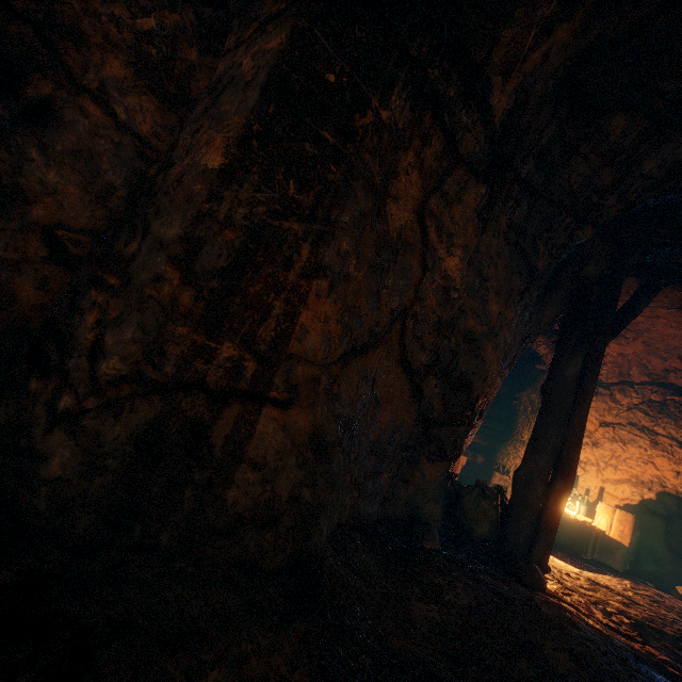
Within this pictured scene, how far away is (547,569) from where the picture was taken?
13.1 feet

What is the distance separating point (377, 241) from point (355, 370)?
0.96 m

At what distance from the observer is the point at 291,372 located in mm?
1892

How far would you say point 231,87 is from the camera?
6.81 ft

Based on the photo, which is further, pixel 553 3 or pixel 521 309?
pixel 521 309

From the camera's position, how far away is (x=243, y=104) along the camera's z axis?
190cm

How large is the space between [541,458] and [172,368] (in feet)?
14.1

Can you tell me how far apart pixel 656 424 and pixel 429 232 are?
26.0ft

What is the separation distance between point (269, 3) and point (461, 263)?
7.79 ft

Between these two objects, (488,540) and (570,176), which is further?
(488,540)

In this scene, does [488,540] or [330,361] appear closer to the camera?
[330,361]

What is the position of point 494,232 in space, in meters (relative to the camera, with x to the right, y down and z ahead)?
(1.57, -1.10, 3.48)

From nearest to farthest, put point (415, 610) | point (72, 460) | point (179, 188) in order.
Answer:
point (72, 460) → point (179, 188) → point (415, 610)

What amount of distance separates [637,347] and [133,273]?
30.7 ft

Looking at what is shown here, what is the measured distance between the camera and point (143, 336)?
176cm

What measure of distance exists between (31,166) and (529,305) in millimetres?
4764

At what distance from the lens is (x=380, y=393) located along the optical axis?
9.95 ft

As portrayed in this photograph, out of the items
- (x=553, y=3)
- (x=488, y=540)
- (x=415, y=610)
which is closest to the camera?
(x=415, y=610)

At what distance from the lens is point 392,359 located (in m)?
3.07

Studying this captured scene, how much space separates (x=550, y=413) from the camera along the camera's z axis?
4.28 m

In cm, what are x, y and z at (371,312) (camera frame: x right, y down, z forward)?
(23, -21, 259)

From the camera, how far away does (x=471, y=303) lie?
3.43 metres

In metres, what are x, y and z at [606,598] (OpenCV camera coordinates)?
(3.30, 3.20, 4.23)
